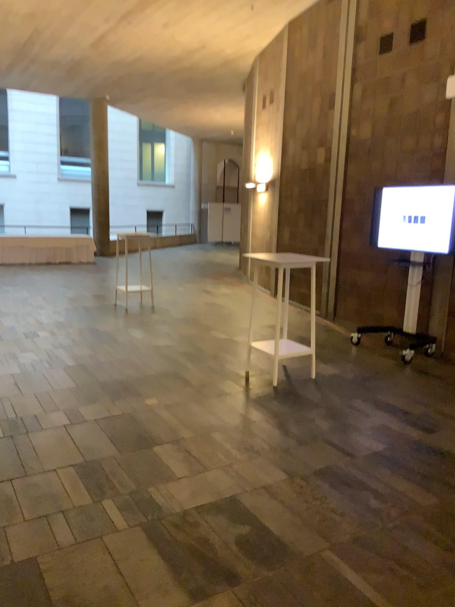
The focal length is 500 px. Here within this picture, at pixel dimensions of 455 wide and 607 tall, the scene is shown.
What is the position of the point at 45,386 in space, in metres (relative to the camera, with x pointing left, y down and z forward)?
(1.56, 0.77, 4.28)

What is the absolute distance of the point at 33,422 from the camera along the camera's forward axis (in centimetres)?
360

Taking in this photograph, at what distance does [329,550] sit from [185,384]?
2329mm

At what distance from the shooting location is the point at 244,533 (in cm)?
246

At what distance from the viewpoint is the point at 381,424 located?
12.3ft

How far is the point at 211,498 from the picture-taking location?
2748 mm

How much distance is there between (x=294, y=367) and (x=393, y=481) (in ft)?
6.31

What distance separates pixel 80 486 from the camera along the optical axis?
282 centimetres

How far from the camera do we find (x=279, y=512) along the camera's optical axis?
104 inches

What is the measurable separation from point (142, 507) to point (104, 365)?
2411 mm

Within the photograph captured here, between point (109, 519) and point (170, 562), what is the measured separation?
0.45 metres

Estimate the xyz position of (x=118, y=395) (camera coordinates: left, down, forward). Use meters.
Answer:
(0.90, 0.83, 4.16)

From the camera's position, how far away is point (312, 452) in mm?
3297

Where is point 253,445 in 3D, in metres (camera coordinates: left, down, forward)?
(-0.18, 1.01, 3.38)

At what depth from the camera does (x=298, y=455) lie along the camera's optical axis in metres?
3.26

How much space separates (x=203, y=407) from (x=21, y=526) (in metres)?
1.76

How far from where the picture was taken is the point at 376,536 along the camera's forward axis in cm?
247
